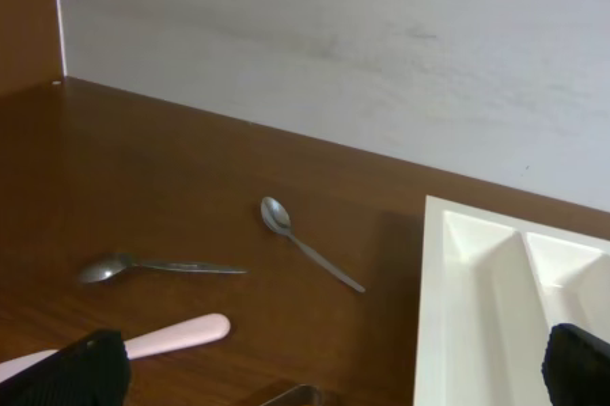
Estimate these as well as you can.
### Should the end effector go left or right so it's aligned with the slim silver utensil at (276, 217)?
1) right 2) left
2) left

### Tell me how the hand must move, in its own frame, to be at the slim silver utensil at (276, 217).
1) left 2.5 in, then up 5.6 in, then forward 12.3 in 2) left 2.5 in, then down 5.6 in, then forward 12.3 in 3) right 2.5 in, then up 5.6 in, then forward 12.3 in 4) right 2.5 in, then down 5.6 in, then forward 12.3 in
2) left 2.5 in, then down 5.6 in, then forward 12.3 in

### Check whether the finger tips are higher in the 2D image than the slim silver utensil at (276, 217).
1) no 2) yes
1) no

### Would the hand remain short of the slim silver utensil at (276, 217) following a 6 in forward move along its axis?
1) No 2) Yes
2) Yes

